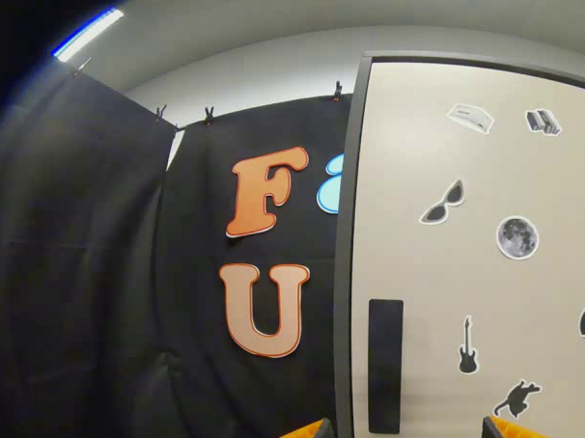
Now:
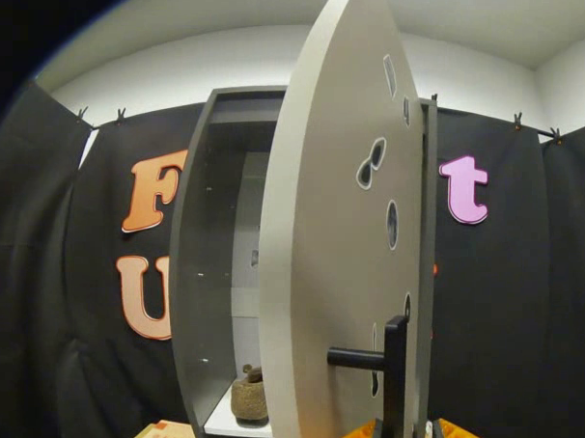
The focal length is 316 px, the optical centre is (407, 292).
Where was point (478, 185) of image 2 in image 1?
out of view
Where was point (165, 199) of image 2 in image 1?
[278, 200]
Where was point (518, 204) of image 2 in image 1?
out of view
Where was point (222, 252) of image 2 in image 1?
hidden
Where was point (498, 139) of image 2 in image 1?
out of view
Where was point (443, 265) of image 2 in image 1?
hidden
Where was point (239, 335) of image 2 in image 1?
hidden
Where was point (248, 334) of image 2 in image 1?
hidden
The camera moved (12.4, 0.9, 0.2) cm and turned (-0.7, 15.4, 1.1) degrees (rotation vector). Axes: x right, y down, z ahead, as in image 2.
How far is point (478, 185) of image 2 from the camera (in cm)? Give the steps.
In image 1: out of view, so can't triangulate
Depth by eye ≈ 99.1 cm
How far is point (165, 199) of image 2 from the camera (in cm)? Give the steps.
In image 1: (278, 200)
Lens distortion: too large to triangulate
Depth by eye ≈ 67.2 cm
